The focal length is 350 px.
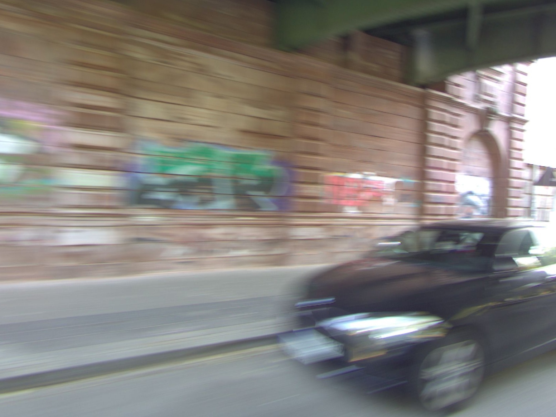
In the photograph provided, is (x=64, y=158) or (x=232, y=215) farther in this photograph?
(x=232, y=215)

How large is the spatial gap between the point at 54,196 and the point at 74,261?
1.05m

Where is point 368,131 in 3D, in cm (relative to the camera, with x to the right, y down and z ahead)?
(225, -184, 870)

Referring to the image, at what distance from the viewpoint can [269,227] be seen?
7451 mm

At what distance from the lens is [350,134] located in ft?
27.6

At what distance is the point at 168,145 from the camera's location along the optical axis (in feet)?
21.5

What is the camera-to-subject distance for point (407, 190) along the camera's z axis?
31.0 feet

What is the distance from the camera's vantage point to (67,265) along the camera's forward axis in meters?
5.73

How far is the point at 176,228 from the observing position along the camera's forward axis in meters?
6.65

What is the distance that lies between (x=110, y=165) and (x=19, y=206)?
142 centimetres

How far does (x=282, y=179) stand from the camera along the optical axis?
7683mm

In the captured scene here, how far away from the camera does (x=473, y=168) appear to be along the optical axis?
11.4 meters

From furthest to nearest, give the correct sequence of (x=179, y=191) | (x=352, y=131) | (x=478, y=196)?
(x=478, y=196), (x=352, y=131), (x=179, y=191)

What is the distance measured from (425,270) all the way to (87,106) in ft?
18.3

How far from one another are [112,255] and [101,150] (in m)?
1.71

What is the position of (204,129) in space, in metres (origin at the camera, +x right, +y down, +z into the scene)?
(-1.40, -1.44, 6.82)

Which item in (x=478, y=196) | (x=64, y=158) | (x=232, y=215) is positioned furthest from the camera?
(x=478, y=196)

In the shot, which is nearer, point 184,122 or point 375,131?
point 184,122

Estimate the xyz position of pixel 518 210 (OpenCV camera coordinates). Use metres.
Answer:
(8.39, 0.07, 11.96)

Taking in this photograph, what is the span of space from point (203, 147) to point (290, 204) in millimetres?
2169

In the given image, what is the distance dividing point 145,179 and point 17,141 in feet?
6.19

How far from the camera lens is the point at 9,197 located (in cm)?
555

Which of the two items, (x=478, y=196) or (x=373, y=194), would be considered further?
(x=478, y=196)
